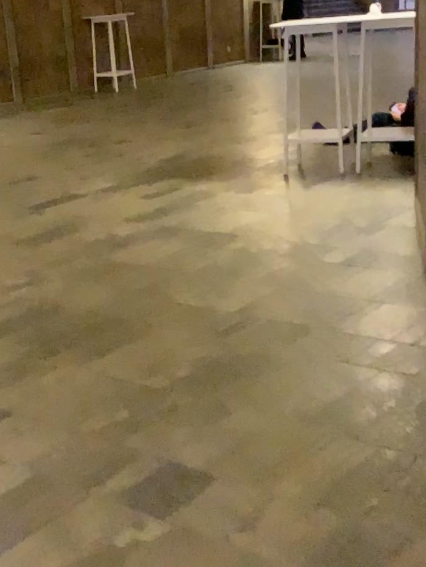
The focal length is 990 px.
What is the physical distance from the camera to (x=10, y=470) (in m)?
3.29

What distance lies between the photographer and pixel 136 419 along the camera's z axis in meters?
3.64

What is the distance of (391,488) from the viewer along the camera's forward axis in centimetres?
305

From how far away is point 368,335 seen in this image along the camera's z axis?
4.30 m

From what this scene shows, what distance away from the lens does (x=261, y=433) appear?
137 inches

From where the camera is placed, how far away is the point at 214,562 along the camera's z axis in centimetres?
272

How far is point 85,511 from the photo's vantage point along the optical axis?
3.01 m

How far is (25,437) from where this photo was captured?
11.6 ft
